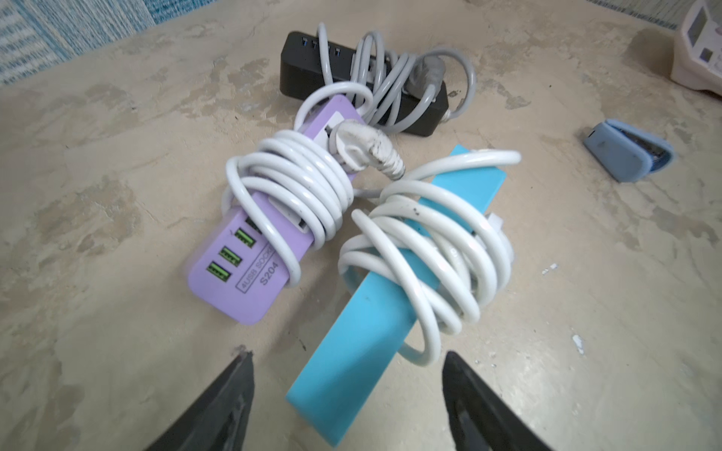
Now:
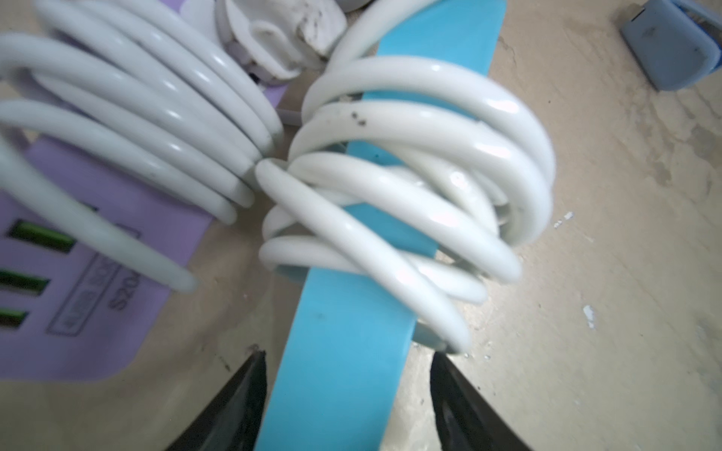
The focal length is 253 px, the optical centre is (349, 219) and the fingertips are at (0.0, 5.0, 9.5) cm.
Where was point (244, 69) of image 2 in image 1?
[341, 166]
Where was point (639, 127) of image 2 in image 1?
[607, 207]
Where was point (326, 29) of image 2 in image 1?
[383, 149]
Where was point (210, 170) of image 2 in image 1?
[324, 213]
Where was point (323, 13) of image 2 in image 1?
[382, 142]
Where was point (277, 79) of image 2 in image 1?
[354, 170]
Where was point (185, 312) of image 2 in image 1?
[281, 306]
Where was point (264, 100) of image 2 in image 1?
[348, 182]
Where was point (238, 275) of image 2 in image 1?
[313, 287]
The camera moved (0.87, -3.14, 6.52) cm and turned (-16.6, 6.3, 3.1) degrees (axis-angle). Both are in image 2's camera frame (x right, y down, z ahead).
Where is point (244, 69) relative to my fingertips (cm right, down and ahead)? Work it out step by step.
In image 1: (341, 166)
Lens distortion: small
Corrected for the turn = (341, 166) rotated by (16.6, -6.3, -3.1) degrees = (305, 82)
Parallax in x = 305 - 244 = 61 px
Pixels from centre = 305 - 349 = -44 px
Depth = (focal length × move right - pixels from centre × move ahead) / parallax = (253 × 0.87 - (-44) × 6.52) / 61 = (220.11 - (-286.88)) / 61 = 506.99 / 61 = 8.3 cm
Right of the camera ≈ -3.4 cm
Down from the camera ≈ -4.6 cm
From the fingertips = (right, down, depth) - fingertips = (-3.4, -4.6, 8.3) - (0.0, 5.0, 9.5) = (-3.4, -9.6, -1.2) cm
Between the fingers? no
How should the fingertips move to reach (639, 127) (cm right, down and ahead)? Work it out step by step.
In image 1: (607, 207)
Lens distortion: small
Corrected for the turn = (607, 207) rotated by (16.6, -6.3, -3.1) degrees = (566, 122)
Parallax in x = 566 - 639 = -73 px
Pixels from centre = 566 - 349 = 217 px
Depth = (focal length × move right - pixels from centre × move ahead) / parallax = (253 × 0.87 - 217 × 6.52) / (-73) = (220.11 - 1414.84) / (-73) = -1194.73 / (-73) = 16.4 cm
Right of the camera ≈ 18.9 cm
Down from the camera ≈ -5.5 cm
From the fingertips = (right, down, depth) - fingertips = (18.9, -5.5, 16.4) - (0.0, 5.0, 9.5) = (18.9, -10.5, 6.9) cm
Between the fingers? no
